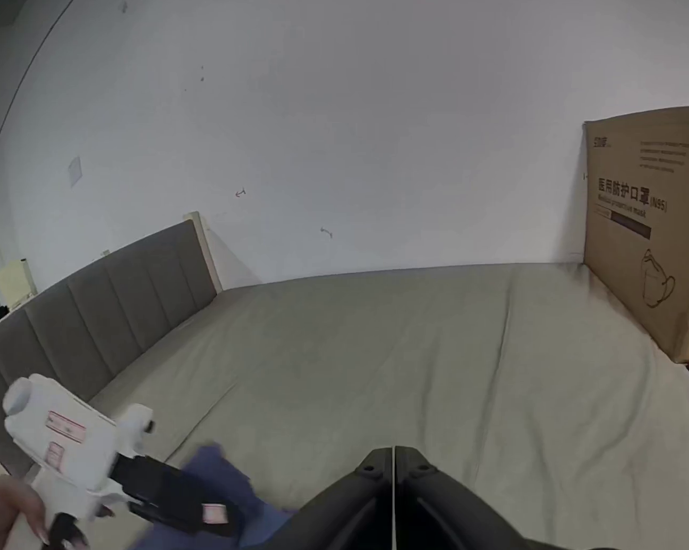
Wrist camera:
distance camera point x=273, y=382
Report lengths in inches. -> Roughly 22.5 inches
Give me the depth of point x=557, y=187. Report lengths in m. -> Roughly 0.803 meters
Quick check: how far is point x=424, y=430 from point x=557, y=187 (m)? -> Roughly 0.891 meters
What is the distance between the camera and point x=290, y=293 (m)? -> Roughly 1.066 meters
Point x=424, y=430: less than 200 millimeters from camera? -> No
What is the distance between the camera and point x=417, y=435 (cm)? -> Roughly 37.1 centimeters
